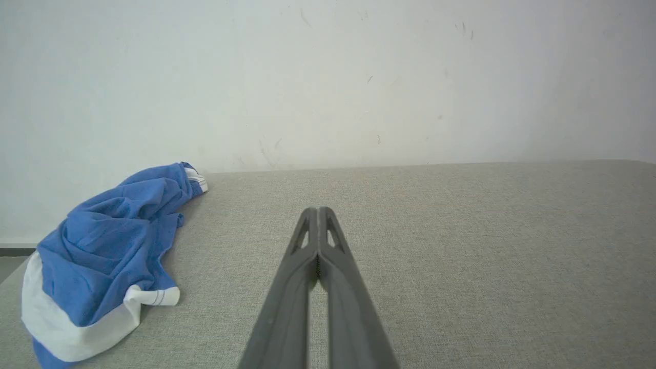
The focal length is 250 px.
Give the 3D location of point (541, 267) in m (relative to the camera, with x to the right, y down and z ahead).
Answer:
(0.205, 0.086, 0.232)

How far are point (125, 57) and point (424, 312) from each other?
62.5 cm

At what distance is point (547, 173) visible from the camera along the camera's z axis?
0.36m

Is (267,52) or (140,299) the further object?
(267,52)

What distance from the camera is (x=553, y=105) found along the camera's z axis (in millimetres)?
527

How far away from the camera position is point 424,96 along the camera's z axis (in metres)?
0.51

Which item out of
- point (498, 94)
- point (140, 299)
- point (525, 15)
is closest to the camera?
point (140, 299)

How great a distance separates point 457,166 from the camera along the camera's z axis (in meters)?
0.40

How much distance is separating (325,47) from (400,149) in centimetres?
27.3

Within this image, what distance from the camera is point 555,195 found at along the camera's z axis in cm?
31.8

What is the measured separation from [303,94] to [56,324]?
1.519ft

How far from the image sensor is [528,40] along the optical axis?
17.85 inches

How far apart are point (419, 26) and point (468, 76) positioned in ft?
0.47

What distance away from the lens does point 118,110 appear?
52.1 cm

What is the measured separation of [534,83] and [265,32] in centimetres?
54.1

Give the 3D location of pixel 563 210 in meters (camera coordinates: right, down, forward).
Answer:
(0.283, 0.040, 0.291)

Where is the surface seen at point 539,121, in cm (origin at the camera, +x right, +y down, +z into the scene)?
(47.6, -12.5, 54.8)

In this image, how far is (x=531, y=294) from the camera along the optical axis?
21.2 centimetres

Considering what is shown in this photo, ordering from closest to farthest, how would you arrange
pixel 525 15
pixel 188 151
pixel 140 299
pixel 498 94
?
pixel 140 299
pixel 525 15
pixel 498 94
pixel 188 151

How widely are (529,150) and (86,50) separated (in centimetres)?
96.0

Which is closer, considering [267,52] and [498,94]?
[267,52]

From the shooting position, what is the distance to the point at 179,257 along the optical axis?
282 millimetres
